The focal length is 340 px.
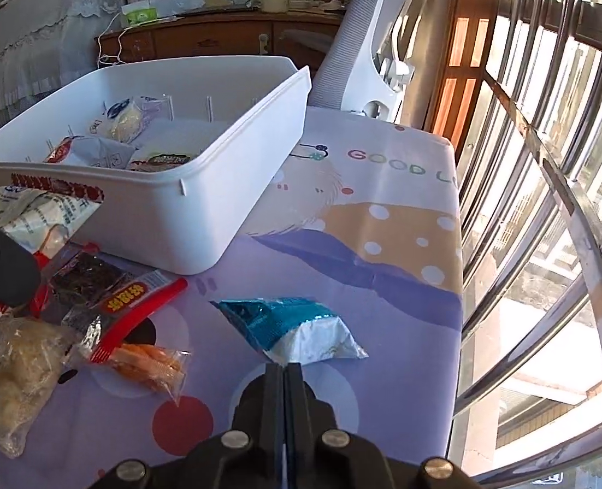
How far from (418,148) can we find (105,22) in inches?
62.36

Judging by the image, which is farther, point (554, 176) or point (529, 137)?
point (529, 137)

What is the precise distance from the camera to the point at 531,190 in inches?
13.49

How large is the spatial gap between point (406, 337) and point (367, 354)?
1.09 inches

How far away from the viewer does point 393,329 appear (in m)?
0.191

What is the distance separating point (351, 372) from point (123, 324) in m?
0.127

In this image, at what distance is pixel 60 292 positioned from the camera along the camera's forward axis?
0.543 feet

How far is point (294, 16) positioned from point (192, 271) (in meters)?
0.992

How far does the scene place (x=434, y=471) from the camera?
5.8 cm

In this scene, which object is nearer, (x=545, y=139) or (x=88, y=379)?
(x=88, y=379)

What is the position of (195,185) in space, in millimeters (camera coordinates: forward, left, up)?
(159, 52, 30)

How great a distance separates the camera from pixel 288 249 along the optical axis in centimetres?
23.4

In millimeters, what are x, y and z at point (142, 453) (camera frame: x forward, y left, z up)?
(130, 79, -103)

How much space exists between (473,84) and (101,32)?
1521mm

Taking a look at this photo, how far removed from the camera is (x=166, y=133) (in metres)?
0.368

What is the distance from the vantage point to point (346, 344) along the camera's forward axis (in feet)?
0.535

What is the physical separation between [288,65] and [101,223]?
24.4 cm

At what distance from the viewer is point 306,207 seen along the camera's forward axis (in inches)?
10.58

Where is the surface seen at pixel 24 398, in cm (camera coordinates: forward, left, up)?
(12.1, 15.2, -7.9)

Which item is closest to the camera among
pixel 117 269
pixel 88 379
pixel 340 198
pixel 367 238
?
pixel 88 379

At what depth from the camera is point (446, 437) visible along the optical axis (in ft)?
0.471

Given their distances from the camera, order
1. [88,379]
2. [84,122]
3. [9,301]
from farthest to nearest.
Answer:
[84,122] → [88,379] → [9,301]
